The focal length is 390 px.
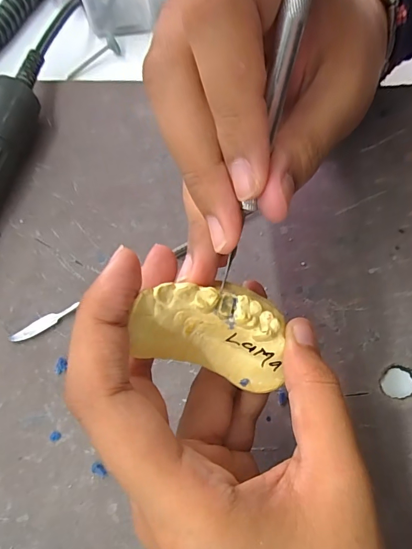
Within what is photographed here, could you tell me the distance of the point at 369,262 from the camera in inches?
8.52

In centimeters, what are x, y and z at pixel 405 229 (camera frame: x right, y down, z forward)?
(11.4, -2.2, 22.4)

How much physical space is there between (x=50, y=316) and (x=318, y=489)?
0.161 metres

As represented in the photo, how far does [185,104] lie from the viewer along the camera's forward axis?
0.118 metres

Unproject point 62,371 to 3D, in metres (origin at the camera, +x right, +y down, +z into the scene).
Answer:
(-0.071, 0.052, 0.199)

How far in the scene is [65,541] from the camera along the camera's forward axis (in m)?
0.161

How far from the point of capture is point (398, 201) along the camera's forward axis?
23.3 centimetres

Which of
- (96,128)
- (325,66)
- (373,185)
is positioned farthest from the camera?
(96,128)

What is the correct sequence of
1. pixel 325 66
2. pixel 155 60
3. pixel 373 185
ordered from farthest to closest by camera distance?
pixel 373 185, pixel 325 66, pixel 155 60

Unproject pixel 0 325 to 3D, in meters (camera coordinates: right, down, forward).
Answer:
(-0.106, 0.030, 0.213)

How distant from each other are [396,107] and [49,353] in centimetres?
24.8

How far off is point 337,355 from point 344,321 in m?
0.019

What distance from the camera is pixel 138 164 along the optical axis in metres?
0.256

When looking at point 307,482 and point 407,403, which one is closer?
point 307,482

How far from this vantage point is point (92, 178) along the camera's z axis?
252 mm

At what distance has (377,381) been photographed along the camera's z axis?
7.30 inches

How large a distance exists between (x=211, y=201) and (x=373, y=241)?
0.137 meters

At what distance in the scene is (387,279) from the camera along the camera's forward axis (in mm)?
211

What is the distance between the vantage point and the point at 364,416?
7.00 inches

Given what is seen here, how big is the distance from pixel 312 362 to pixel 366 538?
54 millimetres

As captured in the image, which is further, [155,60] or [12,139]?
[12,139]

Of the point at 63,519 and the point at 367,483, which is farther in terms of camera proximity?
the point at 63,519

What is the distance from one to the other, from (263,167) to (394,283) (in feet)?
0.434
